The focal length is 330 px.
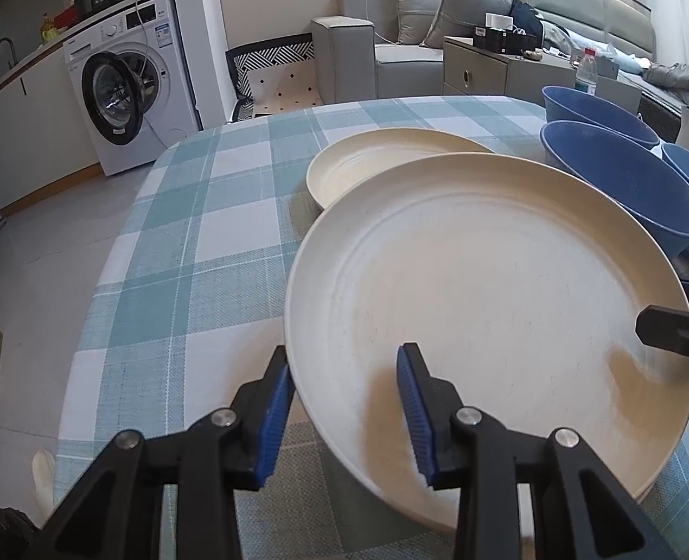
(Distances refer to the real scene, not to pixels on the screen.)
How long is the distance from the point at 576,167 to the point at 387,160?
19.8 centimetres

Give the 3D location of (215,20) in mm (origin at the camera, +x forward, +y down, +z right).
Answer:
(1242, -1342, -680)

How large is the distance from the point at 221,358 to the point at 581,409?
0.660 feet

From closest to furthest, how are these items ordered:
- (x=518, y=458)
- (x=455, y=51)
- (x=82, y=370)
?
(x=518, y=458) < (x=82, y=370) < (x=455, y=51)

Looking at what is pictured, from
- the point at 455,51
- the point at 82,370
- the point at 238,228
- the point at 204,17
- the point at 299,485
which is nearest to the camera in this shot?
the point at 299,485

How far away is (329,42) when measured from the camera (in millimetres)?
1106

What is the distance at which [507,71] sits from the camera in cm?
70.8

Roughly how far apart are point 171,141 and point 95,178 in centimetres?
61.6

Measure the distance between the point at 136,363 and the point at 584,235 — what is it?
0.303m

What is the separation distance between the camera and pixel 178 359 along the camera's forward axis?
19.9 centimetres

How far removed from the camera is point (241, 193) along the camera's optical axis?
33.1 centimetres

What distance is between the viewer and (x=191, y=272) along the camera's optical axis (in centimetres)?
25.6

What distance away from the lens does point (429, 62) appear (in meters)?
1.181

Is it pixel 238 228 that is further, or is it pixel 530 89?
pixel 530 89

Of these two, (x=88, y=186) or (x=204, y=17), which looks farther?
(x=88, y=186)

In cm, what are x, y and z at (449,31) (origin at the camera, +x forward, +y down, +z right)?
(127.0, -124.4, 52.9)

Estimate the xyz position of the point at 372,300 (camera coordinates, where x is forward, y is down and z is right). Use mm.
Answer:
(149, 9, 13)

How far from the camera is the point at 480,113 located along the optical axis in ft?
1.518

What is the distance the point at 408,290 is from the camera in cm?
15.4

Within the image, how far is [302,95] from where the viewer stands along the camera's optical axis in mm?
1891

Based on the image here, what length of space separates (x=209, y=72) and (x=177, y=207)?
4.518 ft

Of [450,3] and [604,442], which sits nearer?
[604,442]
